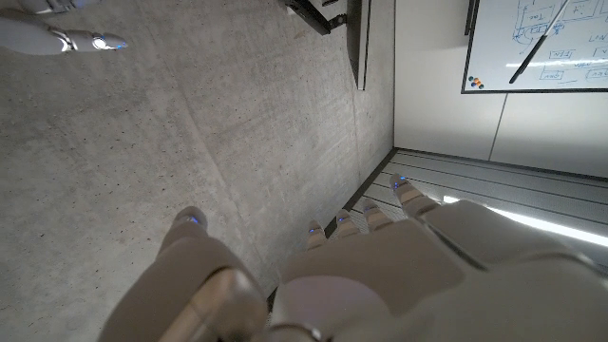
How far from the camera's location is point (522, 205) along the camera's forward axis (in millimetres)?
1529

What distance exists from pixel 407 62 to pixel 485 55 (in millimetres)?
697

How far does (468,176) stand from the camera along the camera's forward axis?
188.2 centimetres

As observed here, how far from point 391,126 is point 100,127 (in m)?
2.425

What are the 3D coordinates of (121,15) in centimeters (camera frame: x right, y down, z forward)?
(-55.5, -46.0, 63.6)

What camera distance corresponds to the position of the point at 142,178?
75.7 centimetres

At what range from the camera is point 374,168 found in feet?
7.539

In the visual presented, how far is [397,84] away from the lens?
2180 mm

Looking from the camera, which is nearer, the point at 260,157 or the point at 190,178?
the point at 190,178

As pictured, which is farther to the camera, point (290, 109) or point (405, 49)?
point (405, 49)

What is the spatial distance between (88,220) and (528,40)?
7.592 ft

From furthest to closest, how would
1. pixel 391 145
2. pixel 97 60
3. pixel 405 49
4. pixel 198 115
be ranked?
pixel 391 145 → pixel 405 49 → pixel 198 115 → pixel 97 60

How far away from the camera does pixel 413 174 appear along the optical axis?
6.857 ft

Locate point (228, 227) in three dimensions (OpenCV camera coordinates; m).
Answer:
(-0.392, 0.217, 1.080)

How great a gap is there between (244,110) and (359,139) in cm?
119.8

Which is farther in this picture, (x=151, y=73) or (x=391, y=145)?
(x=391, y=145)

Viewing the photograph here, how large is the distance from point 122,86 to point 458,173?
237.5 centimetres

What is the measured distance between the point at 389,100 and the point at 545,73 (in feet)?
3.606

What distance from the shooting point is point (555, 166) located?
1.662 metres

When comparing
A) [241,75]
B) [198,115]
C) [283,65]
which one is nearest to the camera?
[198,115]

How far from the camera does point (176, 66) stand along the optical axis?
765mm

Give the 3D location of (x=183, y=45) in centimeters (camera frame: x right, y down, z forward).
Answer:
(-44.2, -45.7, 76.9)

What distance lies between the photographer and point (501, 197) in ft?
5.335
